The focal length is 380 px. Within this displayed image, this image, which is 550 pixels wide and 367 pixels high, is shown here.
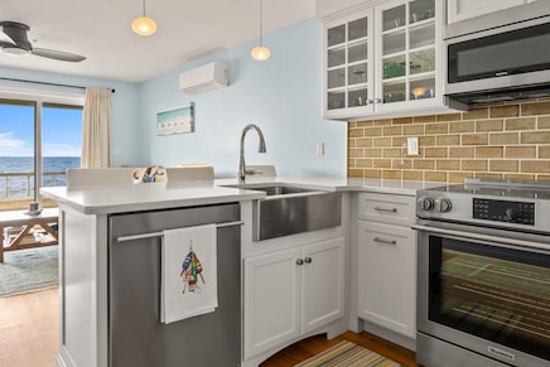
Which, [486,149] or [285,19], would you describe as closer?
[486,149]

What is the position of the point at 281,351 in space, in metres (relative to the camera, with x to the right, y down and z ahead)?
(0.03, 0.97, 2.28)

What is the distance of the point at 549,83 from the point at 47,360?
300 cm

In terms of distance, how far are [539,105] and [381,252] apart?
3.94ft

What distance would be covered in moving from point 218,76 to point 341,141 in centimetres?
197

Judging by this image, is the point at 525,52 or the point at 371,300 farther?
the point at 371,300

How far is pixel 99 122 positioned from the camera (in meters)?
6.09

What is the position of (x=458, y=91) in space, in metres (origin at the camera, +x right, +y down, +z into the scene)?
(1.01, -0.51, 2.16)

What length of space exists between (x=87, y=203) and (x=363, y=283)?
1.72 m

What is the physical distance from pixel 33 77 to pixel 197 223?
17.6 ft

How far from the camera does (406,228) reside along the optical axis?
2233 mm

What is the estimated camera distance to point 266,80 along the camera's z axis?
13.3 ft

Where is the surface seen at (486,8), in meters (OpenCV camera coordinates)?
(1.12, -0.94, 2.06)

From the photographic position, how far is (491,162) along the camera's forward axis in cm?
238

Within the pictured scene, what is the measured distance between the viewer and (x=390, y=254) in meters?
2.31

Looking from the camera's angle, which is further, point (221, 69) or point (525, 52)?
point (221, 69)

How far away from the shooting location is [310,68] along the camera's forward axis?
3552 mm

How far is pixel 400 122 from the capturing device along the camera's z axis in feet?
9.26

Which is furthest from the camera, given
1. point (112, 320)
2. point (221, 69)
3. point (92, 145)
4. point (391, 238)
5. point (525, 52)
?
point (92, 145)

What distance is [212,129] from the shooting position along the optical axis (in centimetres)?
497

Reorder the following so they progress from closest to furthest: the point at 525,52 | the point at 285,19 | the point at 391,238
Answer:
the point at 525,52 → the point at 391,238 → the point at 285,19

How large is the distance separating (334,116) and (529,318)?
1.69 meters

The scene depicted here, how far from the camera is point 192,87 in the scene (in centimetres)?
489
